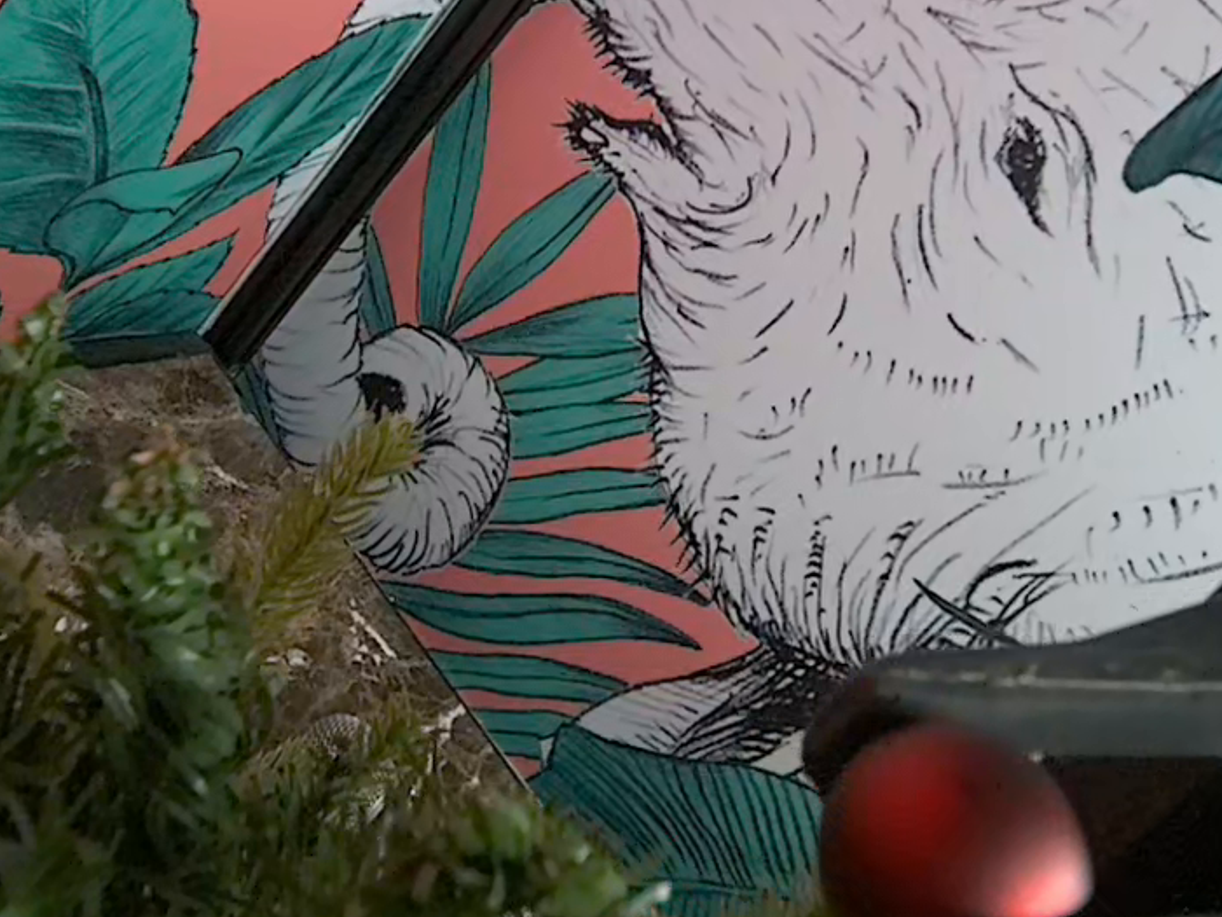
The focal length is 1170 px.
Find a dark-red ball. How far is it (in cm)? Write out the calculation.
Position in the image: (950, 839)
Endpoints: (831, 911), (1054, 781)
Size in pixels = sqrt((1054 - 831)^2 + (911 - 781)^2) = 258 px
True size: about 2.4 cm
Distance = focal length * true size / size in pixels = 1170 * 2.4 / 258 = 10.9 cm
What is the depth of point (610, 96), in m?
0.774
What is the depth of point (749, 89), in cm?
73.4
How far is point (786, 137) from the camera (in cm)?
72.5
